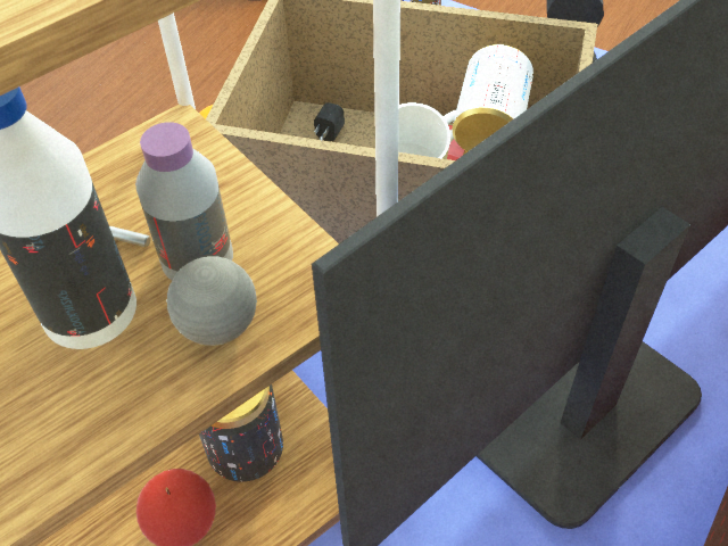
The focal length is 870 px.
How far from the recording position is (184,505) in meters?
0.739

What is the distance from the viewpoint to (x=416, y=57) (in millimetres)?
1067

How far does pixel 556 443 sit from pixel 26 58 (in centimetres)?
66.3

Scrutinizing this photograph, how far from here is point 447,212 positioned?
425 millimetres

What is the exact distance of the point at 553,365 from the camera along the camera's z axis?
0.724 m

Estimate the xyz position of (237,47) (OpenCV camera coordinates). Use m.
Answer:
(-0.350, -0.623, 2.392)

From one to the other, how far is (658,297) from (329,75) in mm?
563

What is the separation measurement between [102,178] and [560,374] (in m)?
0.413

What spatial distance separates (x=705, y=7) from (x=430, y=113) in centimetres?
48.9

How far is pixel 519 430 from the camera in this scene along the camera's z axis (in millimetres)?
853

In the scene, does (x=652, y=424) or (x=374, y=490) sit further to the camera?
(x=652, y=424)

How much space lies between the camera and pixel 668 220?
2.162ft

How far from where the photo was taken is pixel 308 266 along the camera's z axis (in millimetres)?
605

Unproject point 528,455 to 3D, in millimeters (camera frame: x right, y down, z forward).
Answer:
(157, 174, 837)

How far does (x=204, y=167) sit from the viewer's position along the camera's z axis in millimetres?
542

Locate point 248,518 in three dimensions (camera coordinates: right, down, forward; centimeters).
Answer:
(-10.6, 22.4, 79.5)

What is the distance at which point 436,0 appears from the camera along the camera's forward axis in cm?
125.2

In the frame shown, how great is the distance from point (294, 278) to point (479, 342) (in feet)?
0.439

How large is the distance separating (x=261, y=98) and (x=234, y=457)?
45.4cm
